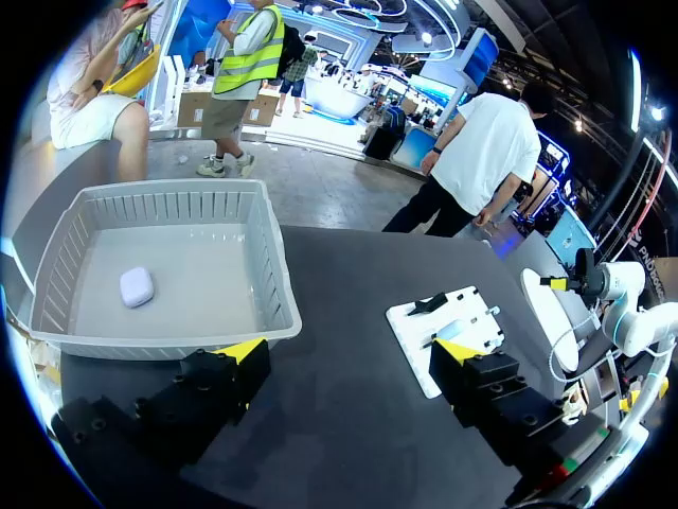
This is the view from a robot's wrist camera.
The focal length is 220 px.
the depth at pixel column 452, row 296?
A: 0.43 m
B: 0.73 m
A
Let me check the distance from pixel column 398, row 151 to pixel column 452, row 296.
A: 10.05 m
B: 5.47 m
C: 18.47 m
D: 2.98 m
D
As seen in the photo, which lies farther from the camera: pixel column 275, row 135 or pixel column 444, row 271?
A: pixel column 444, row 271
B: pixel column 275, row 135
B
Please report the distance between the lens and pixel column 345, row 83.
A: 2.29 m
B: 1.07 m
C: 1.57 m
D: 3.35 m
D
